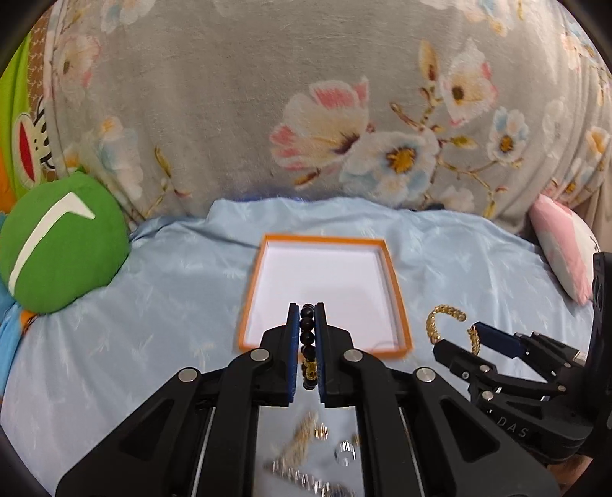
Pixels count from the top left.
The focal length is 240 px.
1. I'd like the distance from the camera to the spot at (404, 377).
The spot at (404, 377) lies at roughly 69 millimeters from the camera.
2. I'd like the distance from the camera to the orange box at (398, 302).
The orange box at (398, 302) lies at roughly 310 millimeters from the camera.
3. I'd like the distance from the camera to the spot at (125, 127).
The spot at (125, 127) lies at roughly 301 millimeters from the camera.
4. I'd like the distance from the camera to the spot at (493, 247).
The spot at (493, 247) lies at roughly 460 millimeters from the camera.
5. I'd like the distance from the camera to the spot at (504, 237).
The spot at (504, 237) lies at roughly 479 millimeters from the camera.
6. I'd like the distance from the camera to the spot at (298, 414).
The spot at (298, 414) lies at roughly 202 millimeters from the camera.
